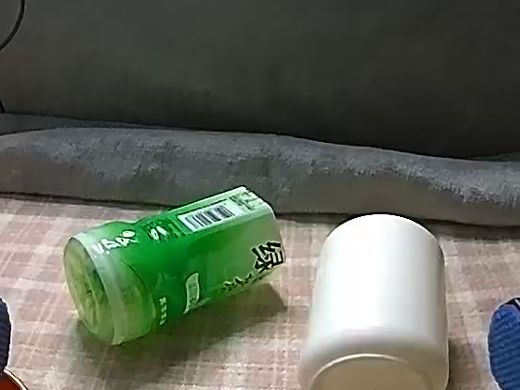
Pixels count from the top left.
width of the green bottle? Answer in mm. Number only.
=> 56
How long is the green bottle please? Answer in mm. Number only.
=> 127
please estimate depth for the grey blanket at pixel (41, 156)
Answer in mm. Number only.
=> 436
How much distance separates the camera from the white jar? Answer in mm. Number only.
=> 228
